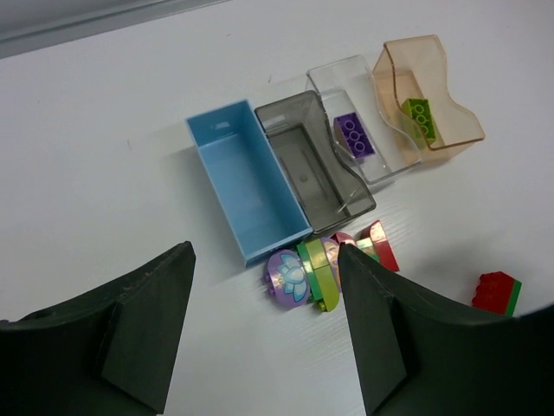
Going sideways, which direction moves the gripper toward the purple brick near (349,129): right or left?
Right
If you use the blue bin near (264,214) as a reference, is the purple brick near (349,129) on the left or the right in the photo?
Right
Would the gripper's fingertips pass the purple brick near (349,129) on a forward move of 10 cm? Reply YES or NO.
NO
